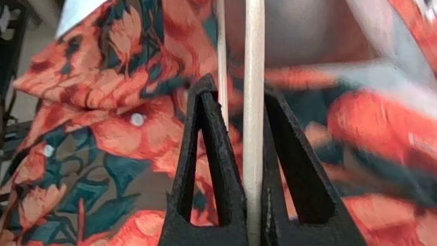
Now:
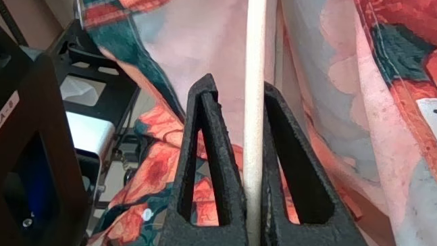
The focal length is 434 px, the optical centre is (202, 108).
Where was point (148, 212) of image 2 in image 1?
[49, 148]
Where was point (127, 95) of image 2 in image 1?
[7, 59]
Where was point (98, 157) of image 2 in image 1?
out of view
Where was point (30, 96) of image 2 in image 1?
out of view
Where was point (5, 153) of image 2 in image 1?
out of view
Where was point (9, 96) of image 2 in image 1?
out of view
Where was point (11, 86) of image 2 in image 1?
out of view
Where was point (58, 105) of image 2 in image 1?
out of view
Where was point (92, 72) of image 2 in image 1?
out of view
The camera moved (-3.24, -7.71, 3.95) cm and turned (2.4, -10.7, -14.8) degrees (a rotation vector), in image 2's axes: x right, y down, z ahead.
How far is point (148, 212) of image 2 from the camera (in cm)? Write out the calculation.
Same point in image 1: (49, 148)
Lens distortion: small
With the camera's turn undone = (49, 148) rotated by (-2.4, 10.7, 14.8) degrees = (127, 135)
Shift in y = 135 - 212 = -77 px
Pixels from centre = 135 - 108 = 27 px
Depth = (focal length × move down - pixels from centre × move ahead) / shift = (434 × (-7.71) - 27 × 3.95) / (-77) = (-3346.14 - 106.65) / (-77) = -3452.79 / (-77) = 44.8 cm
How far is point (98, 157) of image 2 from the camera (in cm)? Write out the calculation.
Same point in image 1: out of view, so can't triangulate
Estimated depth ≈ 55.1 cm
